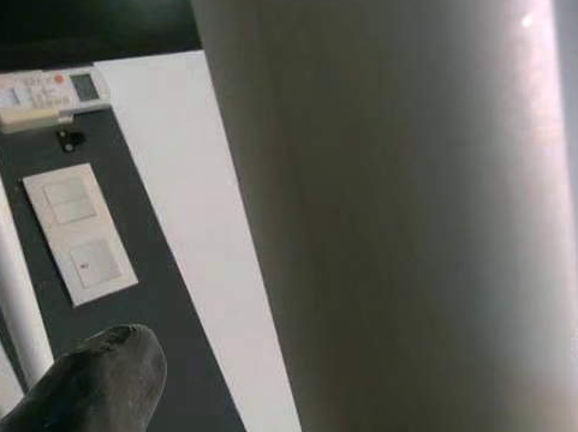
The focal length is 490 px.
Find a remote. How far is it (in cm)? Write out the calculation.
Pixel: (41, 94)
Edge pixels: (45, 71), (52, 125)
Size in the image = √((52 - 45)² + (125 - 71)²) = 54 px
Actual size ≈ 6.5 cm
Depth = focal length · actual size / size in the image = 490 · 6.5 / 54 = 59.0 cm
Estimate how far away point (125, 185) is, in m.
0.588
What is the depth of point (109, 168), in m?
0.583
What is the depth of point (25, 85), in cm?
55.4
